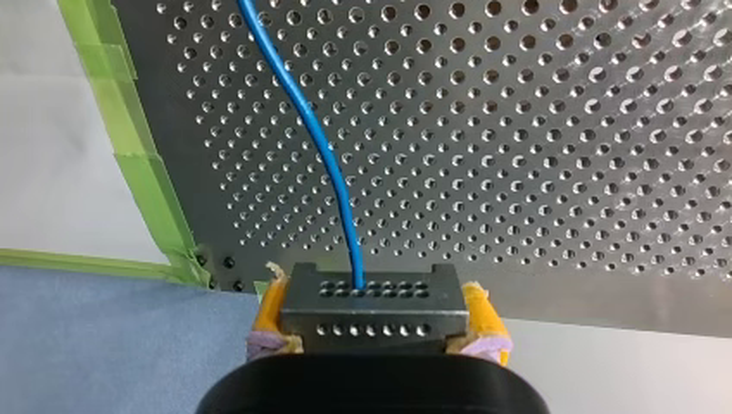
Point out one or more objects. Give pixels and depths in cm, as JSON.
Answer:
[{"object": "connector", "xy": [372, 299], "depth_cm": 11.6}]

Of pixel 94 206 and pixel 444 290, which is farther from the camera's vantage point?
pixel 94 206

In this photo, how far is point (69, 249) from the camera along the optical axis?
0.54 metres

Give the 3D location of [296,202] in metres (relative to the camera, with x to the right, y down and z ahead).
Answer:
(-0.058, -0.015, 0.419)

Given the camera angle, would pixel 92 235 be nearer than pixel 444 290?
No

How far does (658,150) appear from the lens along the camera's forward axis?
1.068ft

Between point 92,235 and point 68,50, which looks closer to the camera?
point 68,50

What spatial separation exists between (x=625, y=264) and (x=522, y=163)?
116mm

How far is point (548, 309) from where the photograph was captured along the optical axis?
432 mm

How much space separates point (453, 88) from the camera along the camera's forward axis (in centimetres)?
32.9

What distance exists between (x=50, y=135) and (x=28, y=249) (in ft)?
0.60

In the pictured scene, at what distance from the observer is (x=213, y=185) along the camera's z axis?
0.43 m

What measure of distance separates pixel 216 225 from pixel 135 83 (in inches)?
5.24

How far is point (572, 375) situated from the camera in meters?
0.48

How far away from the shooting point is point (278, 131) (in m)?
0.38

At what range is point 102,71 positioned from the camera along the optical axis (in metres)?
0.38

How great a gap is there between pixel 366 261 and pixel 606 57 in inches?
9.33

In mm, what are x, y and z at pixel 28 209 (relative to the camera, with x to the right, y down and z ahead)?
(-332, -12, 509)
